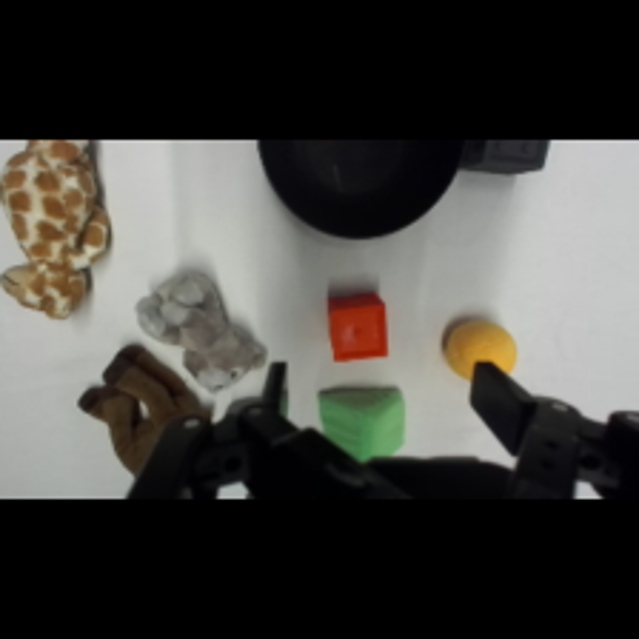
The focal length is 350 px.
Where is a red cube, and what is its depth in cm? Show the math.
Location: (358, 326)
Edge pixels: (329, 327), (382, 322)
Span in the image = √((382 - 329)² + (327 - 322)²) = 53 px
Physical span ≈ 5.5 cm
Depth = focal length · physical span / span in the image = 350 · 5.5 / 53 = 36.3 cm
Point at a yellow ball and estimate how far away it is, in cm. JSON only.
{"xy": [477, 346], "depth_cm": 36.2}
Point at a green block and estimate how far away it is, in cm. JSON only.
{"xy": [363, 420], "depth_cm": 39.3}
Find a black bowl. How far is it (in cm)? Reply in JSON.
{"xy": [360, 183], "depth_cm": 35.8}
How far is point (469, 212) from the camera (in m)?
0.371
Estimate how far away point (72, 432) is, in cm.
44.3
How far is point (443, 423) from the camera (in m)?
0.446
